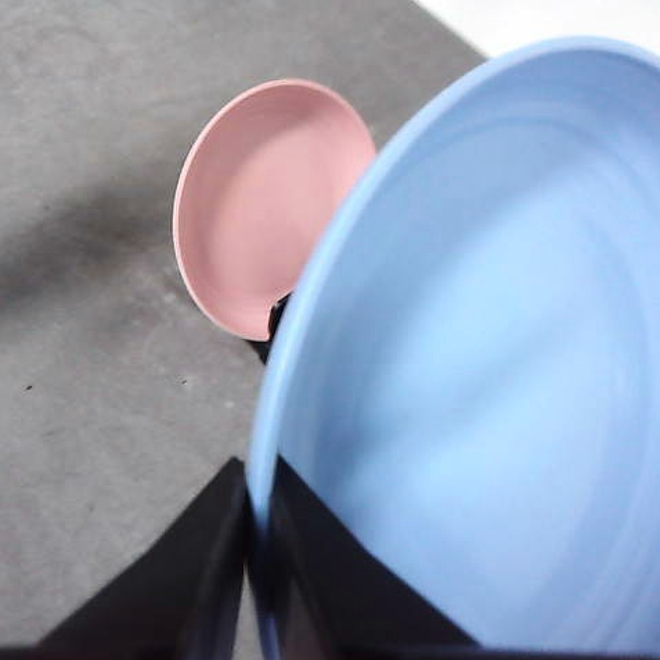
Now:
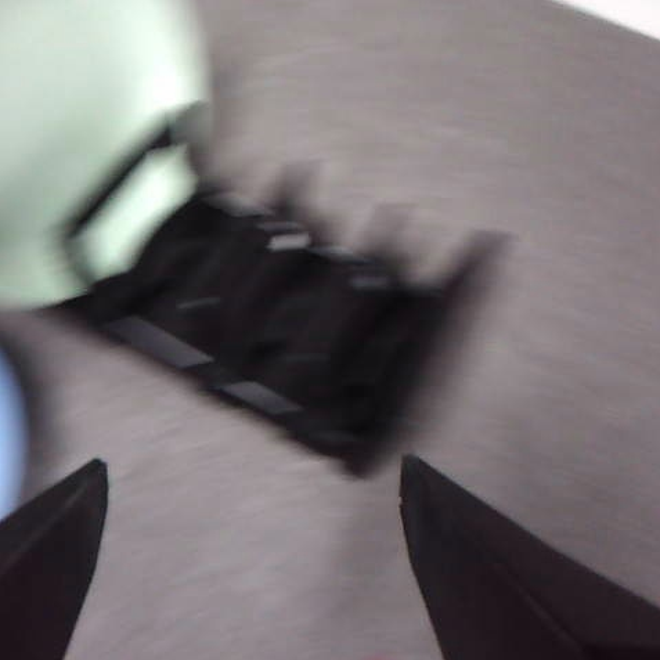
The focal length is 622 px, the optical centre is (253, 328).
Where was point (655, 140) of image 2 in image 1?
out of view
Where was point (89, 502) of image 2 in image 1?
on the gripper
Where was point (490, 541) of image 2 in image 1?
on the gripper
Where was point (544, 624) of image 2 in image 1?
on the gripper
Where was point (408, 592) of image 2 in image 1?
out of view
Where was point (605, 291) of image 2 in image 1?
out of view
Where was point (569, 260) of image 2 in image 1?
out of view
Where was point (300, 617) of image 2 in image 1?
out of view
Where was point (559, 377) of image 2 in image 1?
out of view
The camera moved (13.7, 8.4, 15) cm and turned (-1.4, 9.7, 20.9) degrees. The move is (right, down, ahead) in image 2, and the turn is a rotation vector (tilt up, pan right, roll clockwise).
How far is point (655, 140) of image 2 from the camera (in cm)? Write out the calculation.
Same point in image 1: out of view, so can't triangulate
Depth by eye ≈ 46.2 cm
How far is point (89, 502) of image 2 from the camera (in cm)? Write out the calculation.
Same point in image 1: it moves with the camera, so can't triangulate
Depth by eye ≈ 10.9 cm
